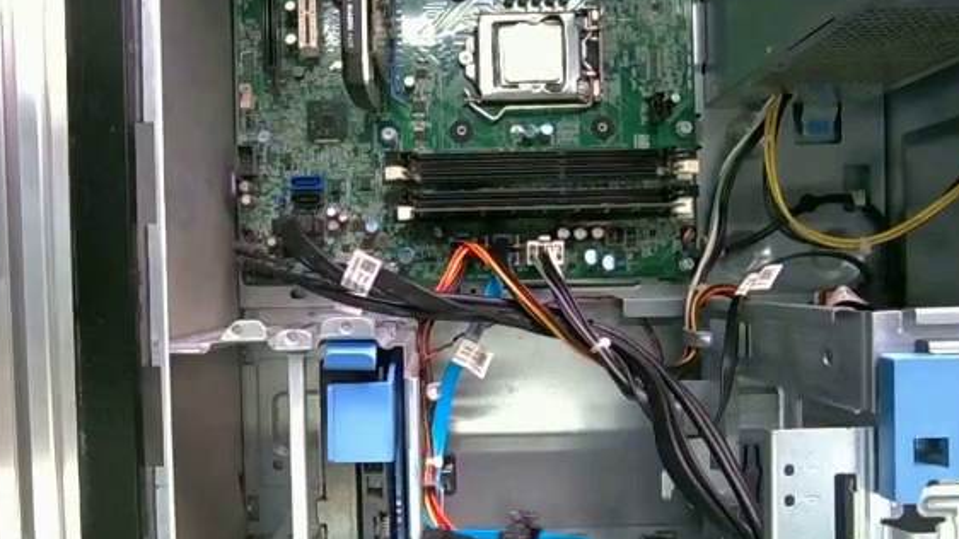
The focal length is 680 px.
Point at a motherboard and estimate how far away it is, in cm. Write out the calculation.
Position in the image: (464, 58)
Edge pixels: (238, 79), (691, 79)
Size in pixels = 691 − 238 = 453 px
Real size ≈ 24.1 cm
Depth = focal length × real size / size in pixels = 680 × 24.1 / 453 = 36.2 cm
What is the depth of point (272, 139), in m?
0.358
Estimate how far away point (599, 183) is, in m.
0.355
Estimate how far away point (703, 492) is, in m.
0.253
